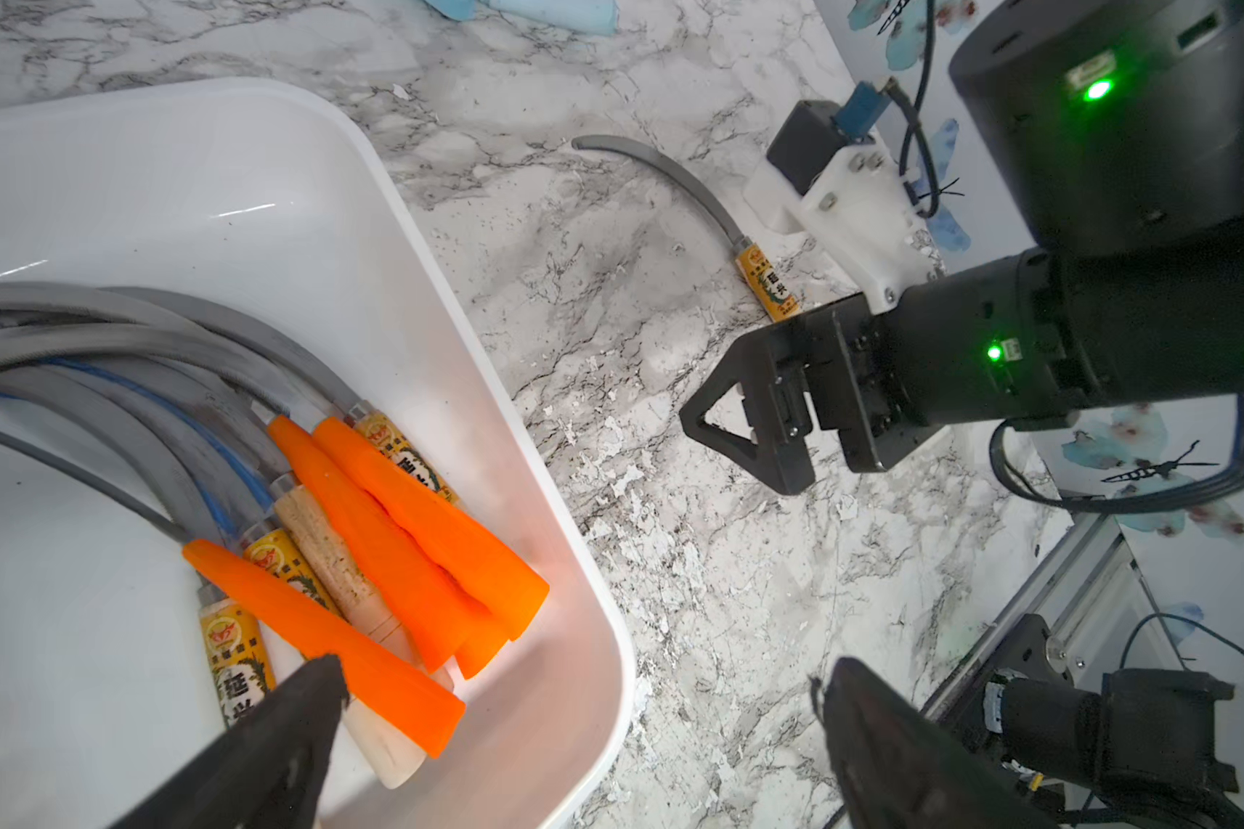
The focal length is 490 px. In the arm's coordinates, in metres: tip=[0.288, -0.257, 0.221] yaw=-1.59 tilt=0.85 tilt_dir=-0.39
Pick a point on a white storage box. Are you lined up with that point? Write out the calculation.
White storage box: at (221, 192)
Spot straight below the gripper: (443, 610)
Gap right in the picture ≈ -0.134 m
Gap up in the picture ≈ 0.204 m
Picture right, in the arm's axes = (cos(yaw), sin(yaw)) = (cos(-1.59), sin(-1.59)) = (-0.019, -1.000)
Picture up, in the arm's axes = (-sin(yaw), cos(yaw)) = (1.000, -0.019)
Move = gap right × picture right + gap up × picture up = -0.134 × (-0.019, -1.000) + 0.204 × (1.000, -0.019) = (0.207, 0.130) m
New position = tip + move = (0.288, -0.257) + (0.207, 0.130) = (0.495, -0.127) m
Length of the move = √(0.207² + 0.130²) = 0.244 m
Lined up (within 0.02 m)? 0.244 ≥ 0.02, so no
